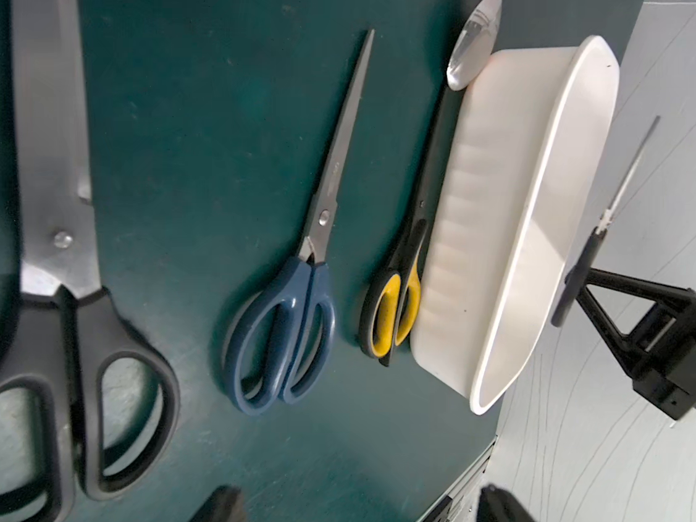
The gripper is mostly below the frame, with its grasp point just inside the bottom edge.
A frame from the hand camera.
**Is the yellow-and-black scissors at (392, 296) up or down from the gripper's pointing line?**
Down.

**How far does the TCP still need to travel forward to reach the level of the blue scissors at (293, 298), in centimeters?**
Approx. 9.8cm.

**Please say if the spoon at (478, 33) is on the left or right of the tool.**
Right.

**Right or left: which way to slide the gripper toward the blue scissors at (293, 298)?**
Left.

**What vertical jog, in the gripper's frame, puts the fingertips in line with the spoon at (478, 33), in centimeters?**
Up 9.8cm.

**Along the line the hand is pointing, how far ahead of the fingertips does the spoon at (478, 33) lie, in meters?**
Approx. 0.204m.

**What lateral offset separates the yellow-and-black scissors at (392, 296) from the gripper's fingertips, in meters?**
Right 0.017m.

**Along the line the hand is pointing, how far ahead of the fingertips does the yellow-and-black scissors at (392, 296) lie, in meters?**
Approx. 0.162m.

